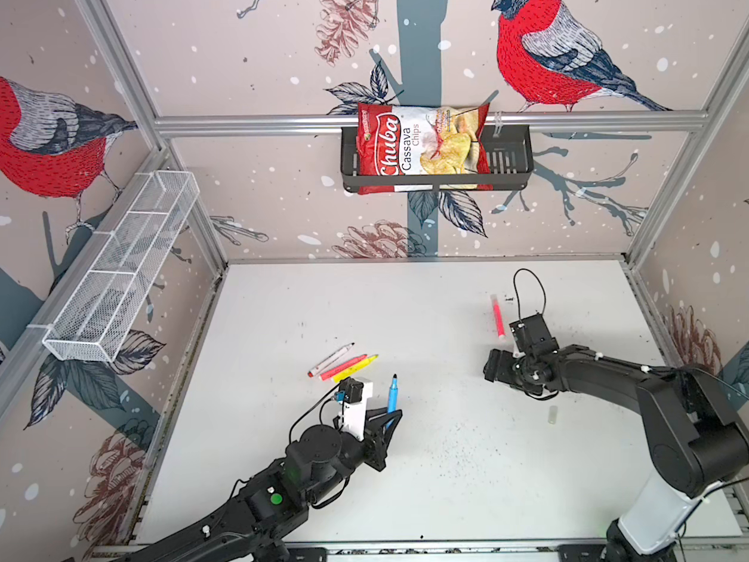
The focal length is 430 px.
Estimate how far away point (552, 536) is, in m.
0.79
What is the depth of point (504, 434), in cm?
92.1
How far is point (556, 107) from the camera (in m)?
0.96
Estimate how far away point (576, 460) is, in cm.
88.1
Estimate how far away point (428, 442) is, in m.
0.90
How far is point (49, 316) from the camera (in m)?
0.65
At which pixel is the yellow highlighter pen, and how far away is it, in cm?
(356, 368), 100.0 cm
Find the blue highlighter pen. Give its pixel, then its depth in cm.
(393, 404), 74.7 cm
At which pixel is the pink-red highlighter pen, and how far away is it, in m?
(497, 310), 1.126 m
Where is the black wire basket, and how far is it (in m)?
(511, 150), 0.963 m
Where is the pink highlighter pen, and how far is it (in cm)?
(324, 377), 99.6 cm
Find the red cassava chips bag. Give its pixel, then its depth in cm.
(394, 138), 88.6 cm
